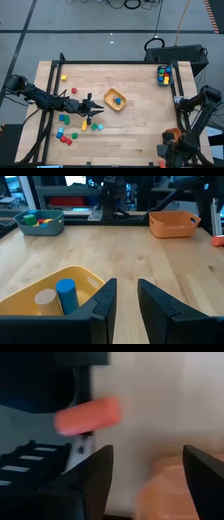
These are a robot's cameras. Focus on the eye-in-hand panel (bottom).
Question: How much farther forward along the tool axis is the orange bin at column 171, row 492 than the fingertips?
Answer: Approx. 71 millimeters.

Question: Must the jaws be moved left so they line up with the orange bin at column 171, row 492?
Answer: No.

